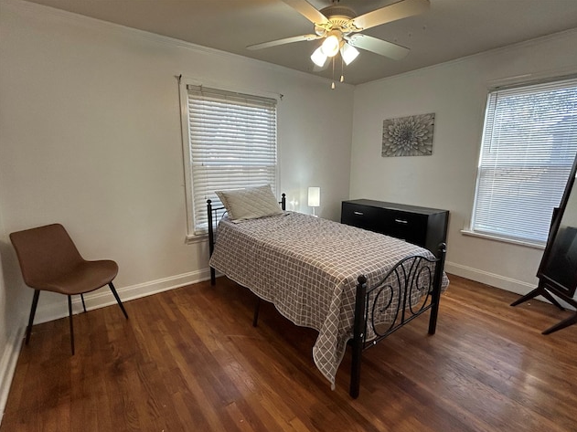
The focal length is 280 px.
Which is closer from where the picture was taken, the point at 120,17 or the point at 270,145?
the point at 120,17

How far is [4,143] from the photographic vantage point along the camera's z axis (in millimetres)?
2091

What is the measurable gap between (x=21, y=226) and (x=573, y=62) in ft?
15.7

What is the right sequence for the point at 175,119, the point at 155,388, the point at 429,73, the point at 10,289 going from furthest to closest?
the point at 429,73, the point at 175,119, the point at 10,289, the point at 155,388

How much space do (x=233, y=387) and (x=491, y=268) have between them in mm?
2959

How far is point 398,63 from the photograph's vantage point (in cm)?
326

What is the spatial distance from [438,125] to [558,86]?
105cm

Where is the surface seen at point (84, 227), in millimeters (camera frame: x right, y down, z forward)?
(-1794, 105, 2480)

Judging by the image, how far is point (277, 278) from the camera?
206 centimetres

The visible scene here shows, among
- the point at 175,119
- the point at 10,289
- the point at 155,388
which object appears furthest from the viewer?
the point at 175,119

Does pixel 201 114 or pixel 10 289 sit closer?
pixel 10 289

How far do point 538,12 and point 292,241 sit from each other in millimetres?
2528

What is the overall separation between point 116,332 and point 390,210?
3.03 metres

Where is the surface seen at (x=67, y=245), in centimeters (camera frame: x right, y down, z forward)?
(-182, 24, 232)

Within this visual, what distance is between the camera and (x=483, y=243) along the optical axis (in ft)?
10.3

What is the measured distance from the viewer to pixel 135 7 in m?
2.11

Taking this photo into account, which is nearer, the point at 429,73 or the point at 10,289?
the point at 10,289

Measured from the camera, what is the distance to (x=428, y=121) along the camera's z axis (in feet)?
11.3

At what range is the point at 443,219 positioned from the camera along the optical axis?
333cm

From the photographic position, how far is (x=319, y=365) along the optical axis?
155 centimetres

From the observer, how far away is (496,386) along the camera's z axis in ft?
5.62

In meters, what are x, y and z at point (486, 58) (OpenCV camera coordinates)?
(2.05, -1.62, 2.90)

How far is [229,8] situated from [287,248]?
1.83m
